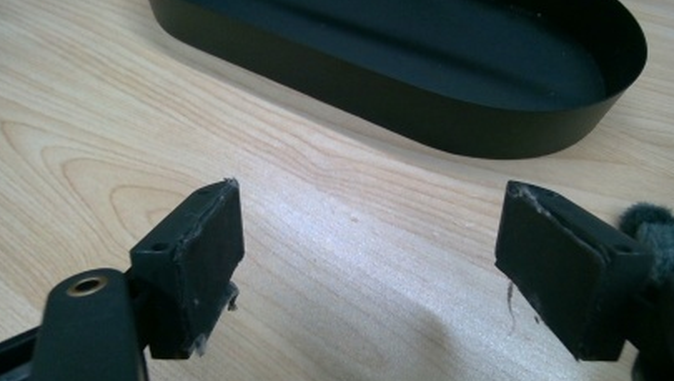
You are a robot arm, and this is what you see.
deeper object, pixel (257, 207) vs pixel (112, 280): pixel (257, 207)
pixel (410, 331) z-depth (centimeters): 12
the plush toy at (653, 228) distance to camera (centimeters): 13
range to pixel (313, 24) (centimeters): 23
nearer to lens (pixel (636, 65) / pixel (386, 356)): pixel (386, 356)
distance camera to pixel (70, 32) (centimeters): 22
